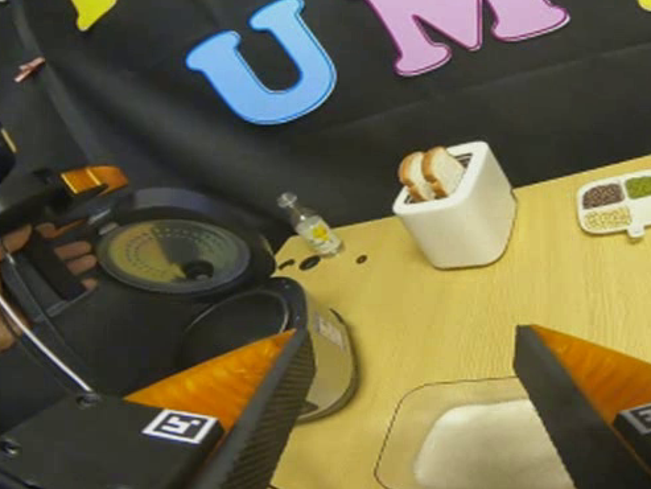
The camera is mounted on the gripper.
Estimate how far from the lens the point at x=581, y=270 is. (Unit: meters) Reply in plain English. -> Somewhere near 0.514 m.
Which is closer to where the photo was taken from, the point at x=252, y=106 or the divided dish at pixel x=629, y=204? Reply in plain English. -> That would be the divided dish at pixel x=629, y=204.
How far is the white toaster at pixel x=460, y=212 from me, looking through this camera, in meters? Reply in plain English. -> 0.585 m or so.
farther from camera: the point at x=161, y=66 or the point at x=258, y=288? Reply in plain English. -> That would be the point at x=161, y=66.
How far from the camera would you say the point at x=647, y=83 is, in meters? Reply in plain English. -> Close to 0.586 m.
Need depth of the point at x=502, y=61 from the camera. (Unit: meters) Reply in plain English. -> Around 0.676 m.
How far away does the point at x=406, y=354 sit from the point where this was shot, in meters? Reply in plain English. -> The point at x=406, y=354 sits about 0.607 m away.
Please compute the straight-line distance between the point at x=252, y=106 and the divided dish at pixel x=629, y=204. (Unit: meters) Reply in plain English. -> Straight line: 0.828 m.
